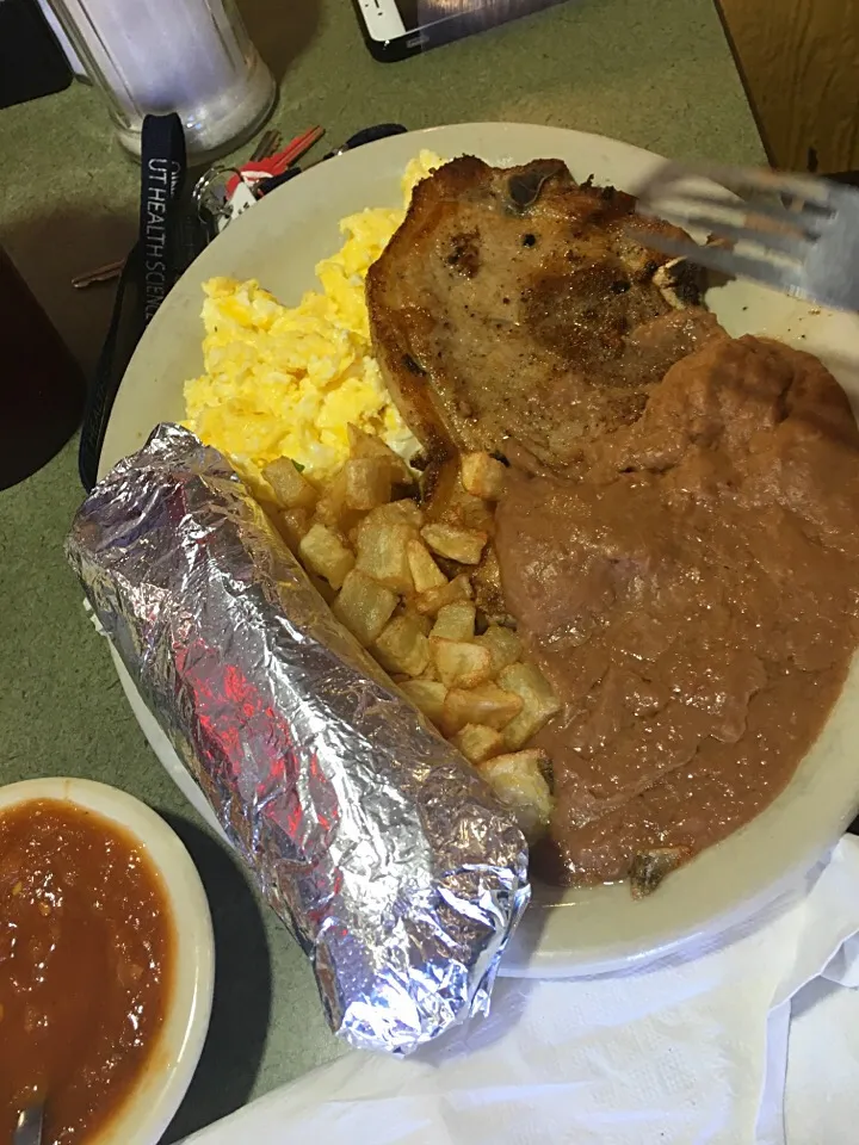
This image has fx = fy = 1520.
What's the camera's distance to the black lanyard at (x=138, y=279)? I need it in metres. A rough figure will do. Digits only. 0.50
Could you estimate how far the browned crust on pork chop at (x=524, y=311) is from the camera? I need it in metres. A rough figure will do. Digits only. 0.45
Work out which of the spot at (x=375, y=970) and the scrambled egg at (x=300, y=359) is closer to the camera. spot at (x=375, y=970)
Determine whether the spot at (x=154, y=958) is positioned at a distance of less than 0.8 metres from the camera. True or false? True.
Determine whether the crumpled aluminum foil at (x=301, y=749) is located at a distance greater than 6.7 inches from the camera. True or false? True.
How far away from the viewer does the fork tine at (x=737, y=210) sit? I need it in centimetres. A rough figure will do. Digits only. 43
